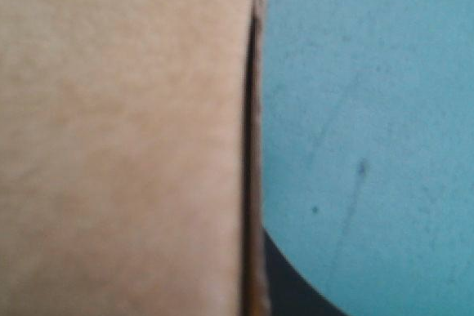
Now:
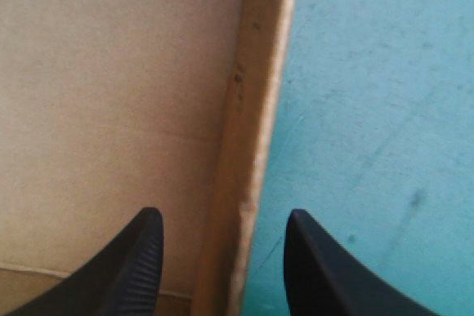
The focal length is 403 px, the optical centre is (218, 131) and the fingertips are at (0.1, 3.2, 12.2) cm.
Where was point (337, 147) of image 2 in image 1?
[289, 132]
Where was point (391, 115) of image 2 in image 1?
[327, 99]
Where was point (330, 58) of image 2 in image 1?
[271, 60]
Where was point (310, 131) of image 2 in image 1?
[266, 122]
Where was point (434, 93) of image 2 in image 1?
[358, 76]
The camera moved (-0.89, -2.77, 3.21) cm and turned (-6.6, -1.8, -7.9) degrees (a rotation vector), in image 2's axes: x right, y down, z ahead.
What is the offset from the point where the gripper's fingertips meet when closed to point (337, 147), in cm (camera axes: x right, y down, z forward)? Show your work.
In image 1: (289, 132)
Lens distortion: small
With the camera's turn undone = (289, 132) rotated by (6.6, 1.8, 7.9) degrees = (305, 96)
Parallax in y = 96 - 147 = -51 px
Pixels from centre = 96 - 131 = -35 px
Depth = (focal length * move down - pixels from centre * move ahead) / parallax = (403 * (-2.77) - (-35) * 3.21) / (-51) = (-1116.31 - (-112.35)) / (-51) = -1003.96 / (-51) = 19.7 cm
Right of the camera = (x - centre x) * depth / focal length = (337 - 218) * 19.7 / 403 = 5.8 cm
Down from the camera = (y - centre y) * depth / focal length = (147 - 131) * 19.7 / 403 = 0.8 cm
Offset = (right, down, depth) - fingertips = (5.8, 0.8, 19.7) - (0.1, 3.2, 12.2) = (5.7, -2.4, 7.5) cm
If I closed now, would that point be between the fingertips? no
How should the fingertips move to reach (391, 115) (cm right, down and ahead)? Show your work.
In image 1: (327, 99)
Lens distortion: small
With the camera's turn undone = (327, 99) rotated by (6.6, 1.8, 7.9) degrees = (349, 68)
Parallax in y = 68 - 115 = -47 px
Pixels from centre = 68 - 131 = -63 px
Depth = (focal length * move down - pixels from centre * move ahead) / parallax = (403 * (-2.77) - (-63) * 3.21) / (-47) = (-1116.31 - (-202.23)) / (-47) = -914.08 / (-47) = 19.4 cm
Right of the camera = (x - centre x) * depth / focal length = (391 - 218) * 19.4 / 403 = 8.3 cm
Down from the camera = (y - centre y) * depth / focal length = (115 - 131) * 19.4 / 403 = -0.8 cm
Offset = (right, down, depth) - fingertips = (8.3, -0.8, 19.4) - (0.1, 3.2, 12.2) = (8.2, -4.0, 7.2) cm
If I closed now, would that point be between the fingertips? no
